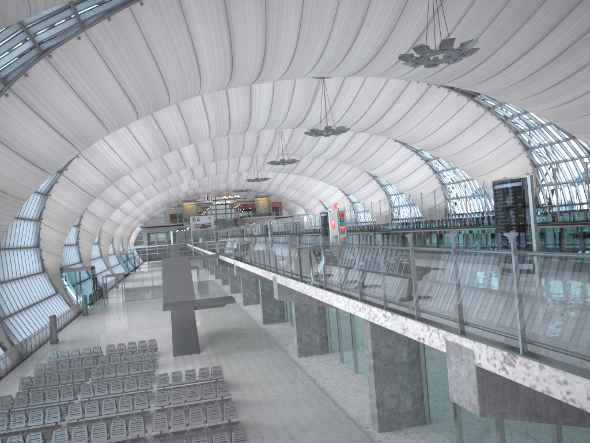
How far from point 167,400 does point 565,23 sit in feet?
101

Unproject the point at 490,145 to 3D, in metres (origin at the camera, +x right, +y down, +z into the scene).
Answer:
(20.26, -7.93, 53.09)

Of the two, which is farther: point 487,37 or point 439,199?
point 487,37

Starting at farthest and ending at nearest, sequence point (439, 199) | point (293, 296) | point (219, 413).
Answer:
point (439, 199) → point (219, 413) → point (293, 296)

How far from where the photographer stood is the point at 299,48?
30.6 m

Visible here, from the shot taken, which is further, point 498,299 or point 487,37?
point 487,37

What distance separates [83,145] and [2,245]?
10.9 metres

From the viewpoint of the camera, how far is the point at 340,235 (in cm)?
1982

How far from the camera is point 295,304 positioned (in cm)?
2514

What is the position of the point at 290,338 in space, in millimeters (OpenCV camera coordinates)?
(-252, 6793, 29749)

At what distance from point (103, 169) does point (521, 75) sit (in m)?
34.5

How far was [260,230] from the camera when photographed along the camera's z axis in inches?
2110

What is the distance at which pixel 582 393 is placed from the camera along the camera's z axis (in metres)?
3.75

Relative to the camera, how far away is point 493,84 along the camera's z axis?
3779cm

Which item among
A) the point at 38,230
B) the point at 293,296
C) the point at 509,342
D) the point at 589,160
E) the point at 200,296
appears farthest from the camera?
the point at 200,296

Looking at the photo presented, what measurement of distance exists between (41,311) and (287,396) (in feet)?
90.4

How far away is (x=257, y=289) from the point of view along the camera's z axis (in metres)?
44.8

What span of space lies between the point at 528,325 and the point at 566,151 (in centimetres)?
5065

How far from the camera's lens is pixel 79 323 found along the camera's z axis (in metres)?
41.1

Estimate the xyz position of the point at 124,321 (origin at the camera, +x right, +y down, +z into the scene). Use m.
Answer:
(-13.47, 7.91, 40.43)

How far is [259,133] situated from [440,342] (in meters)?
60.1

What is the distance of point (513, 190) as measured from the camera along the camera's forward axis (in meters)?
9.60

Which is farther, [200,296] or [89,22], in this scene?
[200,296]
